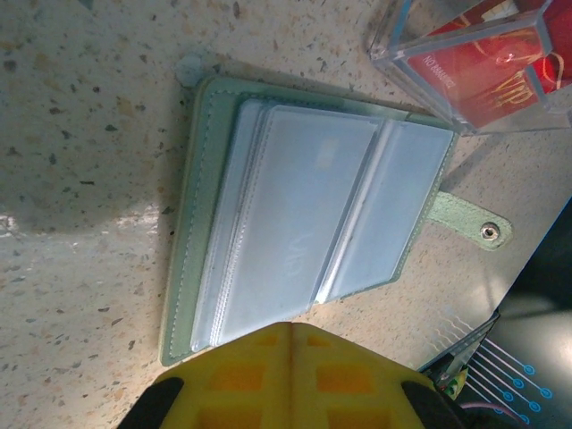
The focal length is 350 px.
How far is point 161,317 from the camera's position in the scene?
125 mm

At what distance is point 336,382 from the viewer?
0.072 metres

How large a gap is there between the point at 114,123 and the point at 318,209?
0.077 metres

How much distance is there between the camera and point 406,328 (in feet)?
1.069

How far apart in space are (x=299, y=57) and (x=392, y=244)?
4.90 inches

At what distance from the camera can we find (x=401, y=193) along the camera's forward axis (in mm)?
175

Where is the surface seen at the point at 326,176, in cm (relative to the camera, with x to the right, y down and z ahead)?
(1.5, -1.4, 12.8)

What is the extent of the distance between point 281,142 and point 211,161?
0.075 feet

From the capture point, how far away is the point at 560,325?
601mm

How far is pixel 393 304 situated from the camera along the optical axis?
0.270 metres

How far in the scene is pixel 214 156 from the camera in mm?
97

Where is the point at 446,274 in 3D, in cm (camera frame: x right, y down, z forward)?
(14.9, 5.7, 32.2)

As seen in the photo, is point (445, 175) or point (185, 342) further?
point (445, 175)

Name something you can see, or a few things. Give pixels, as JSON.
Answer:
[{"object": "clear box", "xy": [398, 49]}]

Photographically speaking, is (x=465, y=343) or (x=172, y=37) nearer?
(x=172, y=37)

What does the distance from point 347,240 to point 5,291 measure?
0.411ft

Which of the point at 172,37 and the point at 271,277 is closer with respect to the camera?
the point at 172,37

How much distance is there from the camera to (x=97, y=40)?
2.93 inches
